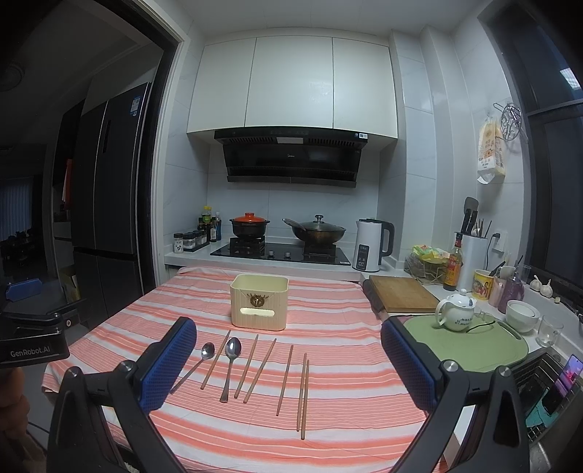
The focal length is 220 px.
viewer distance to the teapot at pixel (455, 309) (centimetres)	43.7
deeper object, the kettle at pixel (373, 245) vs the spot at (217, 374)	kettle at pixel (373, 245)
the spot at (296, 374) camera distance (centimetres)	43.9
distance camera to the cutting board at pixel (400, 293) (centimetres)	71.0
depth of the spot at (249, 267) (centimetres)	105.2
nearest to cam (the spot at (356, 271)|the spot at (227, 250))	spot at (356, 271)
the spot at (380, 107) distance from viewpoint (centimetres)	101.6
